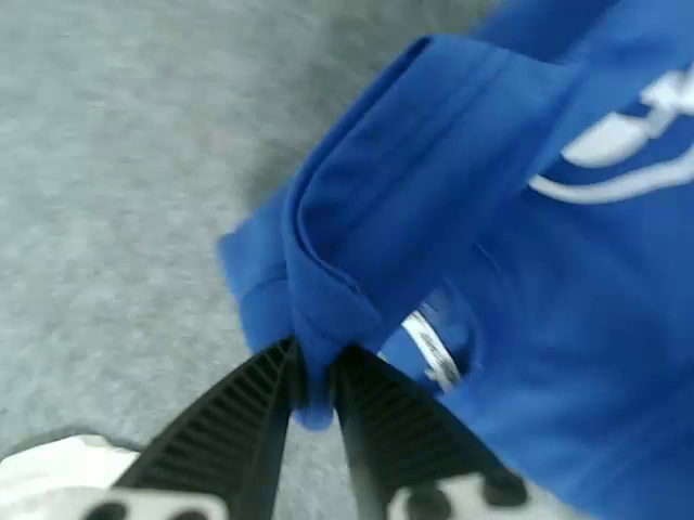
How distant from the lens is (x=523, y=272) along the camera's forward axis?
19.8cm

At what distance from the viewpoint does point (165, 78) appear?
0.241m

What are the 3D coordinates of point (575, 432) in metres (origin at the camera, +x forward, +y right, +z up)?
(0.195, 0.091, -0.068)

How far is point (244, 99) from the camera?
0.762 feet

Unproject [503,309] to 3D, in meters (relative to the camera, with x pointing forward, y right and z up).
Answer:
(0.199, 0.064, -0.019)

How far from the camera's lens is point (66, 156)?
260 millimetres

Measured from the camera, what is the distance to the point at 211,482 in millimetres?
81

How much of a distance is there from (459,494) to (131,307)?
0.751 feet

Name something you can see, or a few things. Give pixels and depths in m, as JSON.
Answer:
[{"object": "white neck label", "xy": [428, 345], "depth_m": 0.207}]

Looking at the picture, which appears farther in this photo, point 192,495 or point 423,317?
point 423,317

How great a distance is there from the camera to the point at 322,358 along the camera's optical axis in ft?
0.410

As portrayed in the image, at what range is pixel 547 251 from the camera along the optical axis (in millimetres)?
195

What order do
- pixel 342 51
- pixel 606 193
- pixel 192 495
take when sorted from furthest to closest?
1. pixel 342 51
2. pixel 606 193
3. pixel 192 495

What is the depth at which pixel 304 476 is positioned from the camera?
25.1cm

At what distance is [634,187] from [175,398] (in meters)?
0.237

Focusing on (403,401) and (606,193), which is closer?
(403,401)

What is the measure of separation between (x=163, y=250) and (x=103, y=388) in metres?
0.087

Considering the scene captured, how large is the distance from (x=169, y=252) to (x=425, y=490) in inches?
8.19
